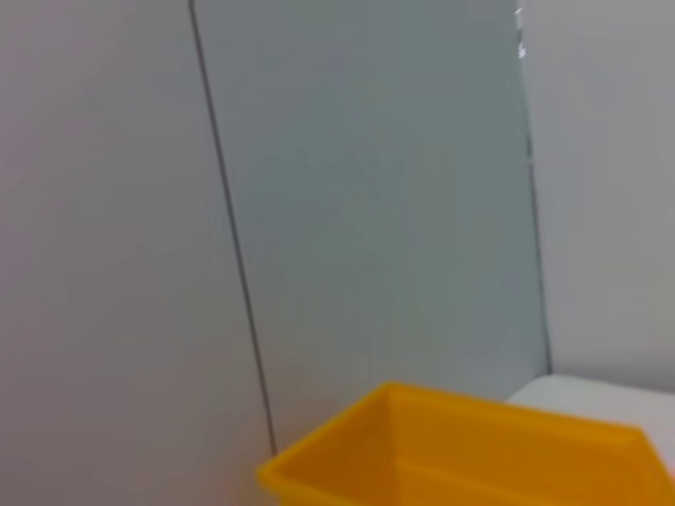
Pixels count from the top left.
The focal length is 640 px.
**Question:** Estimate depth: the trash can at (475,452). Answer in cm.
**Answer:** 45.1cm

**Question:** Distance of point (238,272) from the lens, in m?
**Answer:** 0.446m

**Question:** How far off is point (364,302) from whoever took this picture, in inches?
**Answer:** 21.1in

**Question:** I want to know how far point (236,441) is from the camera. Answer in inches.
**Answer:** 17.8in

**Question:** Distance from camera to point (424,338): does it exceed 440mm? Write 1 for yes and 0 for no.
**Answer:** 1

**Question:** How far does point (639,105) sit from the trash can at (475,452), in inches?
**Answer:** 16.1in

